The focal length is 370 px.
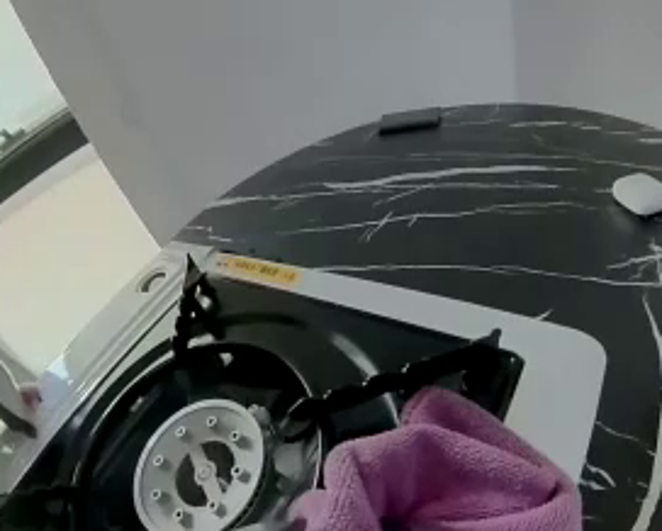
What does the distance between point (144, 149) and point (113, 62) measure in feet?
0.617

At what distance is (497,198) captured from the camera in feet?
1.213

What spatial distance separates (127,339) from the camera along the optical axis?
22.6cm

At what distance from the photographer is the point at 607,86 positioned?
2.232 feet

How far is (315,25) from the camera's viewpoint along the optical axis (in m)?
0.753

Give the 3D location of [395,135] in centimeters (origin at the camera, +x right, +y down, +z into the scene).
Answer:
(10.0, -20.9, 57.9)

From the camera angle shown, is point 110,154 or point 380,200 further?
point 110,154

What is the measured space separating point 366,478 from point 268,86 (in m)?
0.837

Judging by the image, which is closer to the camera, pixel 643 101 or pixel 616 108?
pixel 643 101

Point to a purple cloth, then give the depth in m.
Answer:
[446,459], 0.100 m

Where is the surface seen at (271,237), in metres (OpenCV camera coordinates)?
(-0.070, -0.034, 0.437)

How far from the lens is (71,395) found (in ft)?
0.663

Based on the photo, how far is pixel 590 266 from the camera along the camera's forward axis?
0.860 ft

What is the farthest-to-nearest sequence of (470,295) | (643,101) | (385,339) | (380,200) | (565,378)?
(643,101) → (380,200) → (470,295) → (385,339) → (565,378)

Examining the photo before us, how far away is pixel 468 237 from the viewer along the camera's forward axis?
33.3 centimetres

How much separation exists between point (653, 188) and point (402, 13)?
0.726m

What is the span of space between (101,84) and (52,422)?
717mm

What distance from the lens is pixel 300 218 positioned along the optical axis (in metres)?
0.451

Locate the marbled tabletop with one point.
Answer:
(539, 191)
